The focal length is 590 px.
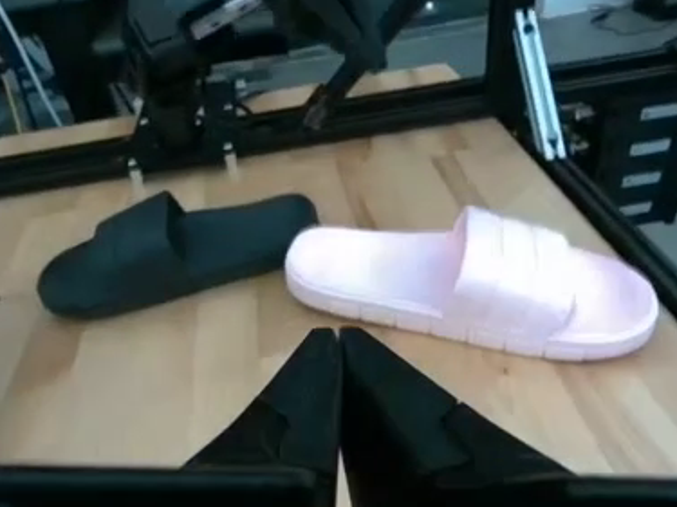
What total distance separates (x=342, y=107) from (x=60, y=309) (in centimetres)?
39.2

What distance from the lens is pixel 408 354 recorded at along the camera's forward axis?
408 millimetres

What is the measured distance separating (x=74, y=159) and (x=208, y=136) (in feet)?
0.541

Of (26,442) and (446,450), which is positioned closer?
(446,450)

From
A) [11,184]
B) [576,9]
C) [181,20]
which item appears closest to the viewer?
[181,20]

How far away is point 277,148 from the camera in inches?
25.92

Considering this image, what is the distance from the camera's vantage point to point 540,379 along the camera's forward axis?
0.384 meters

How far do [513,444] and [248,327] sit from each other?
1.267 feet

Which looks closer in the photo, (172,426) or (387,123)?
(172,426)

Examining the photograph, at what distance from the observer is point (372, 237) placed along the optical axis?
466 millimetres

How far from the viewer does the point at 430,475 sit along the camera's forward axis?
2.30 inches

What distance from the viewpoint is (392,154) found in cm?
63.1

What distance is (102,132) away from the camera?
0.743 meters

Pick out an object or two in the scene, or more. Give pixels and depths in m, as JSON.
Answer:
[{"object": "pink slide", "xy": [472, 282], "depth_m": 0.382}, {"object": "black slide", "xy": [176, 253], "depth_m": 0.444}]

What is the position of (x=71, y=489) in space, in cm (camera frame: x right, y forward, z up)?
(-1.6, 3.3, -1.4)

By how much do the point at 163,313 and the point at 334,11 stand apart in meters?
0.261

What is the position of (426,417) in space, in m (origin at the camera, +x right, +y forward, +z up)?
(0.010, 0.071, -0.019)

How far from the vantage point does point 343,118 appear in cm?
66.9
